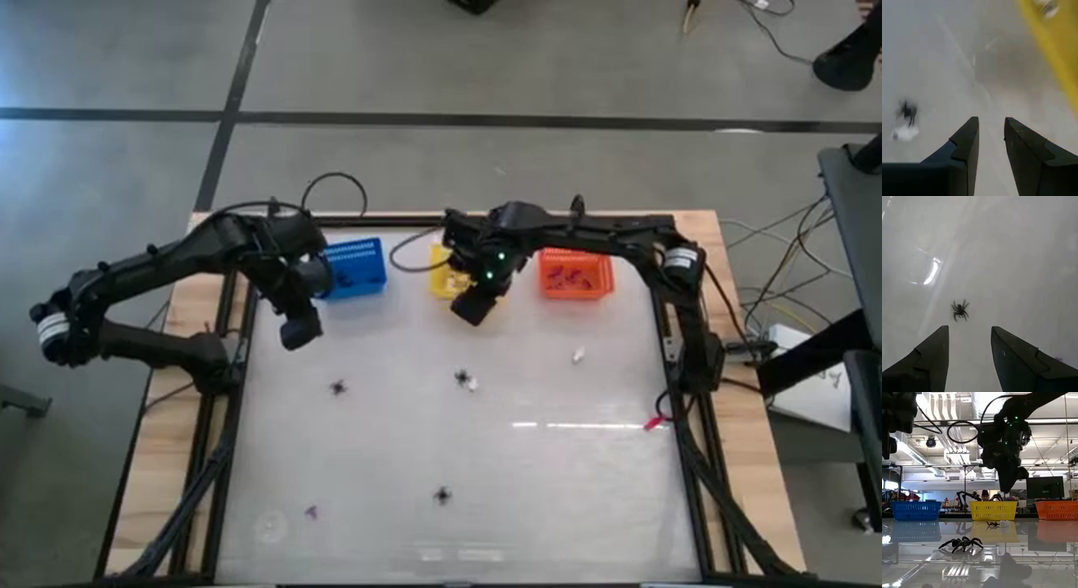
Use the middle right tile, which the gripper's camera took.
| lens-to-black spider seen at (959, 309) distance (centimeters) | 27.9 |
